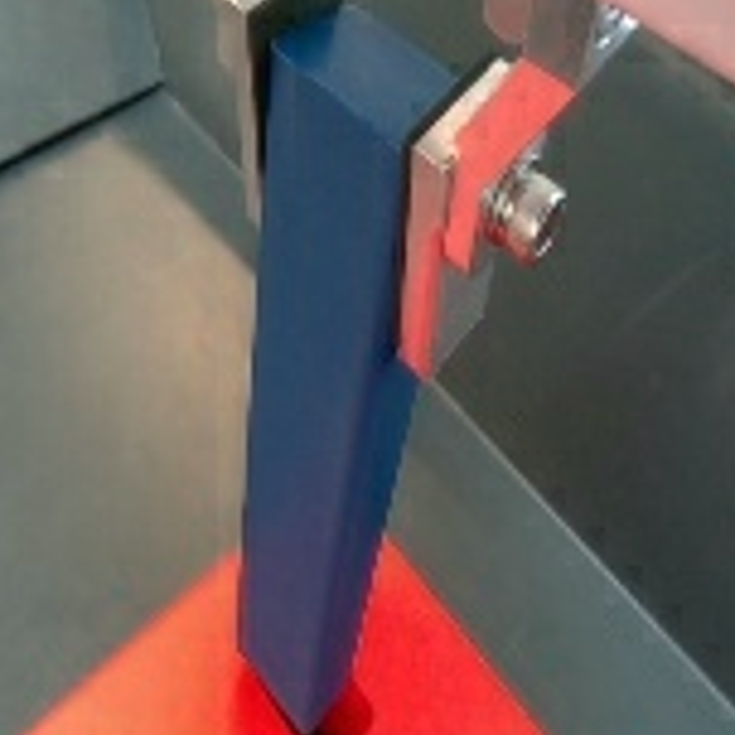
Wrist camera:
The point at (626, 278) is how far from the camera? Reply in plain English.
From where the picture was taken, the point at (626, 278) is about 307 millimeters away.
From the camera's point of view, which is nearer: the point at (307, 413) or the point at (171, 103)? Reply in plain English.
In the comparison between the point at (307, 413) and the point at (171, 103), the closer to the camera is the point at (307, 413).
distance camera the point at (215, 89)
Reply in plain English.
The point at (215, 89) has a depth from the camera of 434 millimeters.
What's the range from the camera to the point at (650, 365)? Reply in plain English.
From where the picture was taken, the point at (650, 365) is about 308 millimeters away.
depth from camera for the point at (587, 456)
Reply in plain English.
The camera is separated from the point at (587, 456) by 332 millimeters.
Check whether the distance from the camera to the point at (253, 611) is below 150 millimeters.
no
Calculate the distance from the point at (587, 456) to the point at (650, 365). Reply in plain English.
Taking depth into account, the point at (587, 456) and the point at (650, 365) are 42 millimeters apart.
